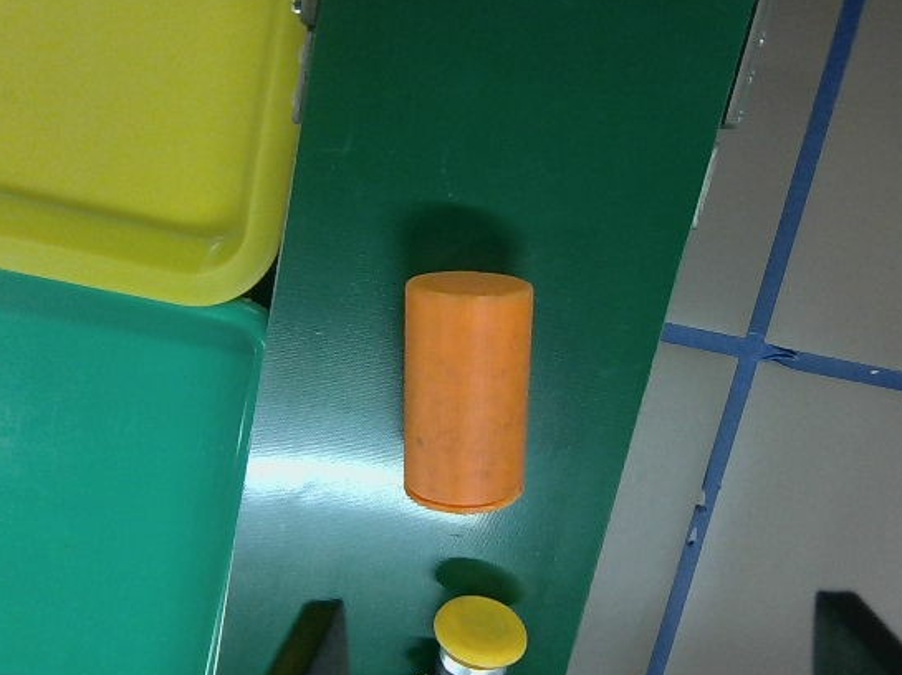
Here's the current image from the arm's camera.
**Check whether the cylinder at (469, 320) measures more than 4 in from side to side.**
no

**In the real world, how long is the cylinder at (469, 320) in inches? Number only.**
3

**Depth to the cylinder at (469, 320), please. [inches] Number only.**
10

